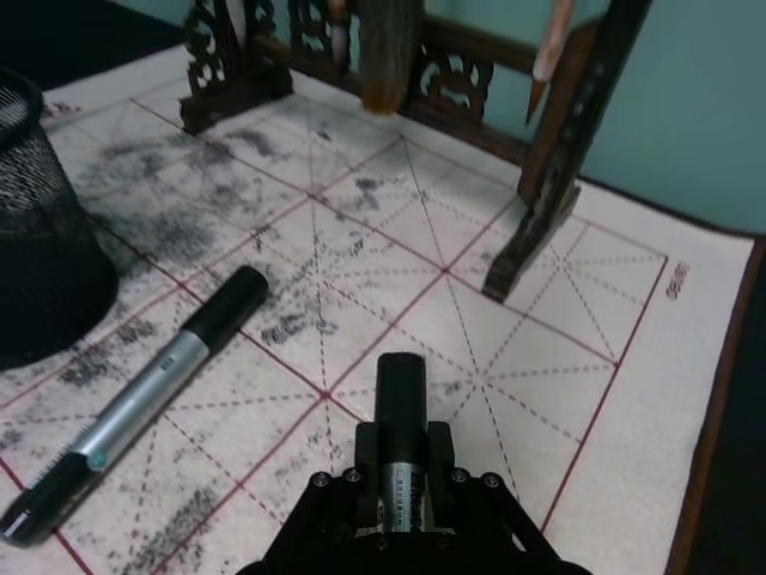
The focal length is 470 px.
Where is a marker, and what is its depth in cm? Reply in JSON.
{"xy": [145, 403], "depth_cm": 18.4}
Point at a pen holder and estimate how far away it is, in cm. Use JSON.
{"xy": [36, 238], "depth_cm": 18.1}
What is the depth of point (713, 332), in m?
0.241
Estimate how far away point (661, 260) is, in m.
0.277
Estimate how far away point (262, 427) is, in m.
0.193
